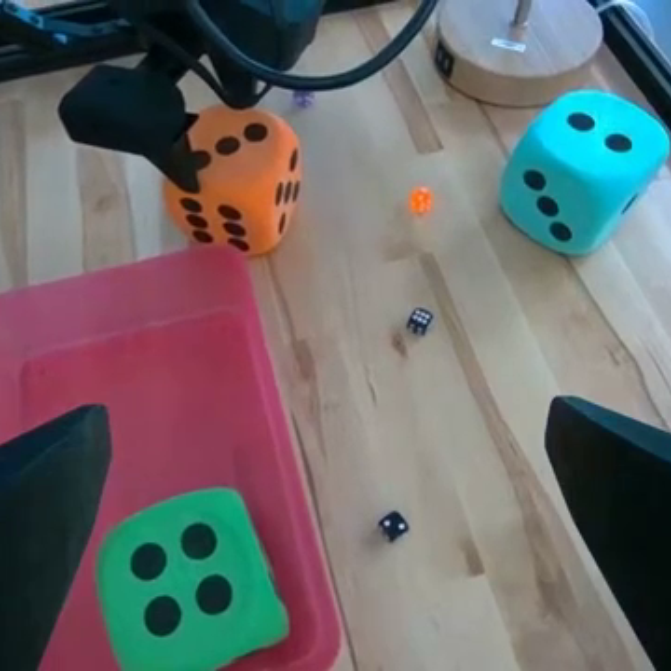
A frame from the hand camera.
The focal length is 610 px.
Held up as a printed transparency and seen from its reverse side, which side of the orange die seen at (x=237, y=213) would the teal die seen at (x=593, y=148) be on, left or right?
left
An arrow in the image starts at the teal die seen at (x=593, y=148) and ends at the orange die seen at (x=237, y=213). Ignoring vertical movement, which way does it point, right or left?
left
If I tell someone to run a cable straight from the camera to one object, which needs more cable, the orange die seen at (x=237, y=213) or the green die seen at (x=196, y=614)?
the orange die
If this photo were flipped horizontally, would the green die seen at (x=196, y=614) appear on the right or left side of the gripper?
right
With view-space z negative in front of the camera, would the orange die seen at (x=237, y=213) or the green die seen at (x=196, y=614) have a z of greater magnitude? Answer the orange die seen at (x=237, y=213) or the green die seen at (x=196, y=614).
the orange die
